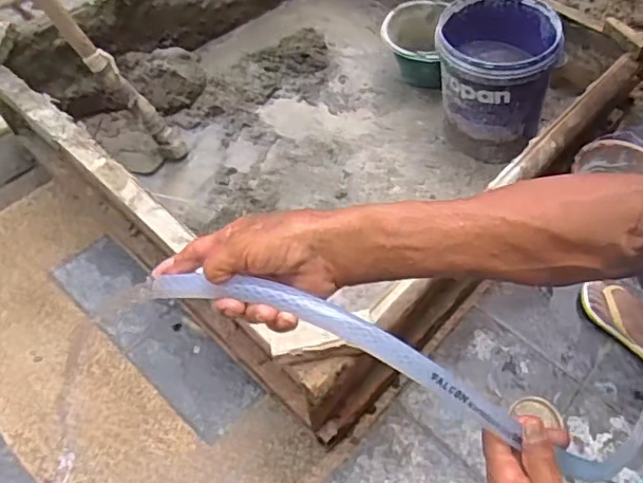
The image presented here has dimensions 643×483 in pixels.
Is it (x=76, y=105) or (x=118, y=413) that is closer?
(x=118, y=413)

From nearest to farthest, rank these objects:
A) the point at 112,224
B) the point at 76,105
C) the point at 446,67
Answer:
the point at 446,67 → the point at 112,224 → the point at 76,105

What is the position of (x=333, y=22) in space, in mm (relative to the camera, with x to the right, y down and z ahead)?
(41, -779, 2057)

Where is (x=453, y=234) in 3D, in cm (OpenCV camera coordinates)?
(9.6, -0.6, 42.1)

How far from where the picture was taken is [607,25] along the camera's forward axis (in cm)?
142.3

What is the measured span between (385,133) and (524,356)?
740 mm

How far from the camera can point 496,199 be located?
0.420 metres

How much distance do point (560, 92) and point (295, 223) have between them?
4.755 feet

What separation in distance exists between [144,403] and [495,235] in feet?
3.609

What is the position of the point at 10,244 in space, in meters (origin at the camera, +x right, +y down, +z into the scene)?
(-0.739, -0.003, 1.581)

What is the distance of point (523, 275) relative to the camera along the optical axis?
0.423 m

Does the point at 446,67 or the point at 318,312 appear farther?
the point at 446,67

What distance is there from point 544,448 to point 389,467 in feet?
2.671

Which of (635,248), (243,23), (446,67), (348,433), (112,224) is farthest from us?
(243,23)

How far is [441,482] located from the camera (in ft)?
3.910

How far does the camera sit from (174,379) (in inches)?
54.00

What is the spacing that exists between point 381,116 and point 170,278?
1.334m

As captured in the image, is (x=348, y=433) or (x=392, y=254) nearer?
(x=392, y=254)

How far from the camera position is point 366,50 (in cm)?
191.0

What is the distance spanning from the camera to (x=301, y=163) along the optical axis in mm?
1626

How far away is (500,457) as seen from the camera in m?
0.463

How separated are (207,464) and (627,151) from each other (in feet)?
4.016

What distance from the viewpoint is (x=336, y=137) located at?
5.576 feet
